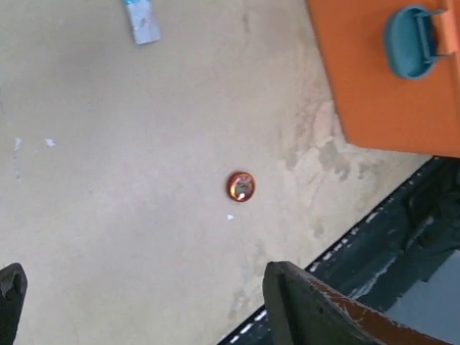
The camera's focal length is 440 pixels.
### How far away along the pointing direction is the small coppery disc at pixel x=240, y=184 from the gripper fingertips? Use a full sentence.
Along the tool axis, the small coppery disc at pixel x=240, y=184 sits beyond the tool tip by 7.1 in.

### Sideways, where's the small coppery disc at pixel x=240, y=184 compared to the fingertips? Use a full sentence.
I need to move sideways to line up with the small coppery disc at pixel x=240, y=184, and the move is 2.5 in right.

